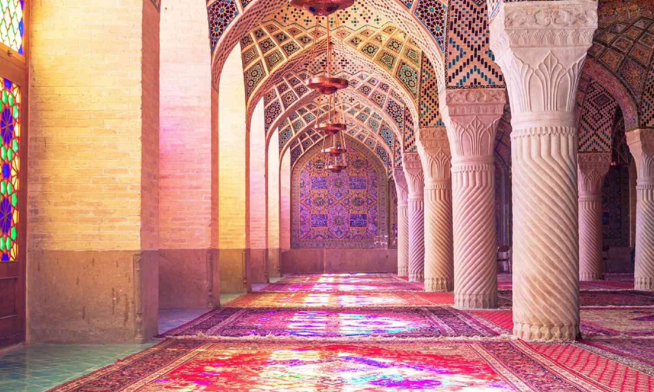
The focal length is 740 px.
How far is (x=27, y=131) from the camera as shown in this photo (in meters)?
6.25

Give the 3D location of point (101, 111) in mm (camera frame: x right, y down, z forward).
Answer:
(-1935, -729, 6307)

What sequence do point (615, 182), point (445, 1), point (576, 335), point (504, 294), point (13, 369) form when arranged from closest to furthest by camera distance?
1. point (13, 369)
2. point (576, 335)
3. point (445, 1)
4. point (504, 294)
5. point (615, 182)

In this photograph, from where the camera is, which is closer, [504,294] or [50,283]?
[50,283]

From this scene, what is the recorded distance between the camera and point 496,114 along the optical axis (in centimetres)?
933

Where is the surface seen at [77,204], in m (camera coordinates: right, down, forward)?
(-2.11, 0.07, 6.22)

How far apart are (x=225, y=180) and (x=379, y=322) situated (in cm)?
548

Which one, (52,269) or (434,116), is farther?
(434,116)

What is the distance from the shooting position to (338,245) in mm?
22812

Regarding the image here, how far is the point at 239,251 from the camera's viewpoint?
39.9 ft

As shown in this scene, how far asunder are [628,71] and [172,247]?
26.2 ft

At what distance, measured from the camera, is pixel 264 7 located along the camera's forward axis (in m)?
10.4

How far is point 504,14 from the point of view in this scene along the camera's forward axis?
6162 millimetres

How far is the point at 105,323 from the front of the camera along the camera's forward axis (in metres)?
6.10

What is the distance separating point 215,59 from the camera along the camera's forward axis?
32.9 ft

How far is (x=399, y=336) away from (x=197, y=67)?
5066 mm

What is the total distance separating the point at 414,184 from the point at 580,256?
12.2 feet

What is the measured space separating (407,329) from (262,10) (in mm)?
5465

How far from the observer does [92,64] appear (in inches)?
250

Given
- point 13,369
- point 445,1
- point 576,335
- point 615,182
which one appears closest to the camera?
point 13,369

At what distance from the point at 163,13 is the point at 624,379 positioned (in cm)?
763

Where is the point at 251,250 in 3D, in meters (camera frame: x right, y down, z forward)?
(-1.63, 1.18, 15.91)

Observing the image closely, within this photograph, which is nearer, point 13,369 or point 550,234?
point 13,369
